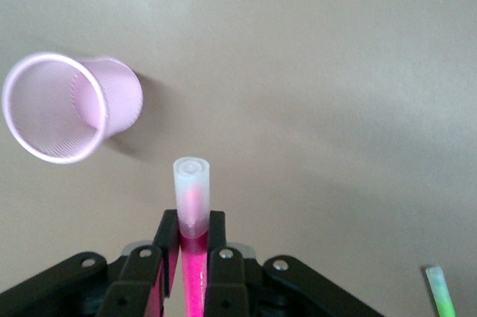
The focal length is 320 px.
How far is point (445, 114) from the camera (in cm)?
31.1
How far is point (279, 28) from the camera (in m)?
0.31
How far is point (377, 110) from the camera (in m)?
0.32
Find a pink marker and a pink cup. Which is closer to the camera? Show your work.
Pink marker: at (191, 171), depth ≈ 13.9 cm
Pink cup: at (64, 103), depth ≈ 33.4 cm
Compare the depths: 13.9 < 33.4
Closer: pink marker
